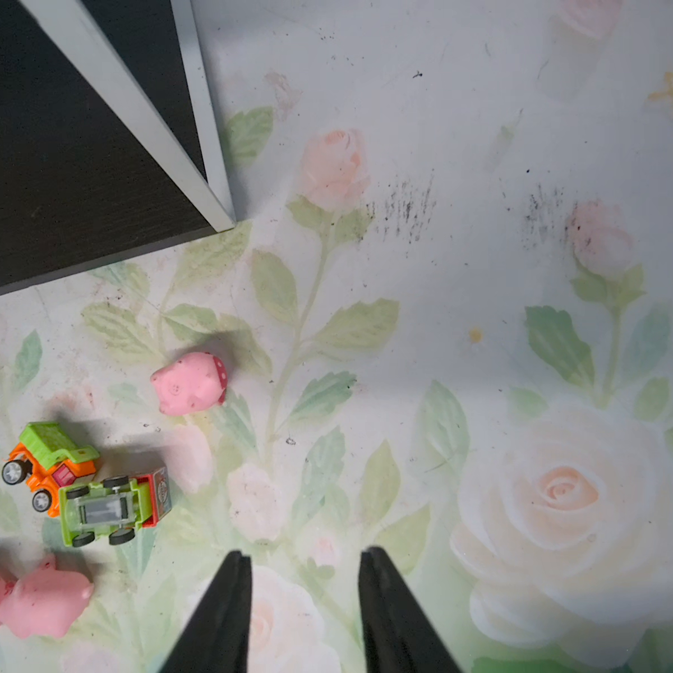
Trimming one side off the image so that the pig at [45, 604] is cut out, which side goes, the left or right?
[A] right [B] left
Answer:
B
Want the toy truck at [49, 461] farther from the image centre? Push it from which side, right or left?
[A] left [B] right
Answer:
B
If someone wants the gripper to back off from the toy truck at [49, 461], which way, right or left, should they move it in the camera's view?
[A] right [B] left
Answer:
A
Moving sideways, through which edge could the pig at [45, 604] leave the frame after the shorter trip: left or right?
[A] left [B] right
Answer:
A
